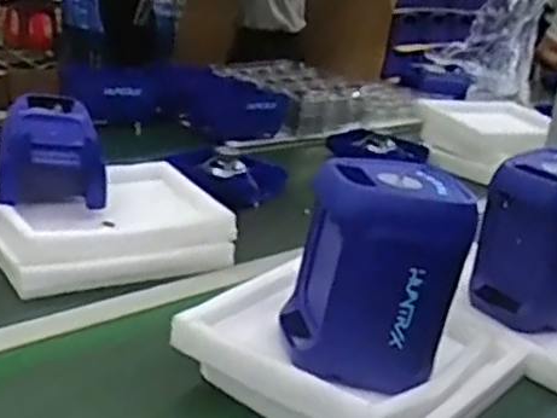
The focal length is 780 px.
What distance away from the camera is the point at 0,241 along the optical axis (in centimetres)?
120.5

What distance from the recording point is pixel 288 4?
9.079 ft

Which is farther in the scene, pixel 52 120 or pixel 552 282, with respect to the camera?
pixel 52 120

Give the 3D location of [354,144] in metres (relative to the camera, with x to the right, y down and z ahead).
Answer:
(0.201, -0.171, 2.077)

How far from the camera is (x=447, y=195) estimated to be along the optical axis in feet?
2.977

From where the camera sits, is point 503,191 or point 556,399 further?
point 503,191

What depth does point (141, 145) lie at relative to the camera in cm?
222.7

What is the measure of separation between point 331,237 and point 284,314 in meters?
0.132

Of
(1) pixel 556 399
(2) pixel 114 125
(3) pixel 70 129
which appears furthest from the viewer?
(2) pixel 114 125

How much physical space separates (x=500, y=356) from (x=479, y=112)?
1.514 metres

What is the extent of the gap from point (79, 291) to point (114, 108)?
3.639 ft

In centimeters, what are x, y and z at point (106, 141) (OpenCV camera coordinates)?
(-49.0, -19.2, 223.0)

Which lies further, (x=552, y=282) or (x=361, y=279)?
(x=552, y=282)

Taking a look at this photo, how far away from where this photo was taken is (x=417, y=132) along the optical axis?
227.3 centimetres

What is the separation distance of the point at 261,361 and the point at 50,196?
0.605 metres

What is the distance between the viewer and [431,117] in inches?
86.08

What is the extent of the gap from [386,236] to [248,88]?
4.957 feet

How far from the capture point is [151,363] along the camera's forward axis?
944 mm

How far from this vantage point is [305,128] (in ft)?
7.622

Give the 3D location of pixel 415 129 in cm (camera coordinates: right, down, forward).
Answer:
(39.3, -22.8, 226.6)

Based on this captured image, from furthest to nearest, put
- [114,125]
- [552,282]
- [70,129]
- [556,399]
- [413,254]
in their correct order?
[114,125] → [70,129] → [552,282] → [556,399] → [413,254]

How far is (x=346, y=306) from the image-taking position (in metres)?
0.904

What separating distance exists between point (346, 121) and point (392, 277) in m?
1.437
